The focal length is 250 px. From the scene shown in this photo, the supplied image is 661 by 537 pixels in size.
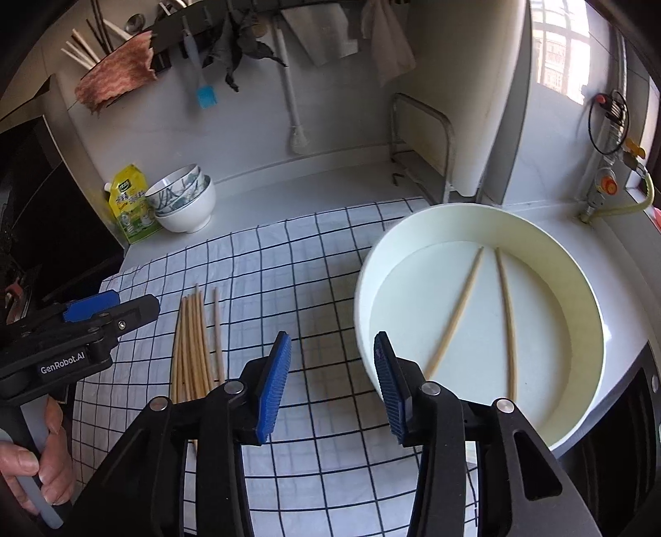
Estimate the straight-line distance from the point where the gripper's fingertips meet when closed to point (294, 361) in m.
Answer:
0.164

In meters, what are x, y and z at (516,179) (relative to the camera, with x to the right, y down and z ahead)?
(0.284, -0.158, 0.292)

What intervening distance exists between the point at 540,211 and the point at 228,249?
556mm

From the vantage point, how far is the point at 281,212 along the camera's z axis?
450 millimetres

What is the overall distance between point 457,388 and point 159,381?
36.7 cm

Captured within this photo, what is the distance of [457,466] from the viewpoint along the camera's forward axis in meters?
0.043

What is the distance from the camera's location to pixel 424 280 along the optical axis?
0.289 metres

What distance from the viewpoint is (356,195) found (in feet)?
1.483

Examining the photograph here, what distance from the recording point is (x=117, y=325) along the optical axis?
0.353 feet

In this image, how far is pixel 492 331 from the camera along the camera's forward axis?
0.775ft

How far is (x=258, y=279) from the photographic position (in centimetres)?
35.6

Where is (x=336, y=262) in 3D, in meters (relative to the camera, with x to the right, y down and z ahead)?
(0.007, -0.028, 0.357)

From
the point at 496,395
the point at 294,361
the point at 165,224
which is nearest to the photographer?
the point at 496,395

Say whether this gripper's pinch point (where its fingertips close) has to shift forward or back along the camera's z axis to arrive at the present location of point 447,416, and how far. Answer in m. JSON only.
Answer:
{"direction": "back", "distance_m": 0.069}

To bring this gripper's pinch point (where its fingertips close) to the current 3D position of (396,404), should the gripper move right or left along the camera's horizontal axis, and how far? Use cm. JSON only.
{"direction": "right", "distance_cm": 2.0}

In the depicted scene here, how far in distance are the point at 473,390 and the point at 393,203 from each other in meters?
0.286

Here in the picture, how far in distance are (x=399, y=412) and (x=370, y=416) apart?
0.188 meters

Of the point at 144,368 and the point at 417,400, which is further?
the point at 144,368

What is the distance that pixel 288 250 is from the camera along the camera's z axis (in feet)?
1.243

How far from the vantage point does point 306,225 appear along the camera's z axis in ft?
1.230

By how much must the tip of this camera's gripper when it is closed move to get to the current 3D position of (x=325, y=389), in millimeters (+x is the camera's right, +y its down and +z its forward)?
(-8, 78, 126)

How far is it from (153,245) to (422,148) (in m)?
0.583

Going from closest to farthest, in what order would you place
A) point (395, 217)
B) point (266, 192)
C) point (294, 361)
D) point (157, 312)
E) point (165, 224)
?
point (157, 312) < point (294, 361) < point (395, 217) < point (165, 224) < point (266, 192)

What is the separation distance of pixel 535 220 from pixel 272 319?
48.2cm

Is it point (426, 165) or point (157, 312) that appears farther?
point (426, 165)

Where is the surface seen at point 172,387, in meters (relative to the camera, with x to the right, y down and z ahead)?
(-0.208, 0.138, 0.264)

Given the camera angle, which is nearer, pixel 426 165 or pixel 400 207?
pixel 400 207
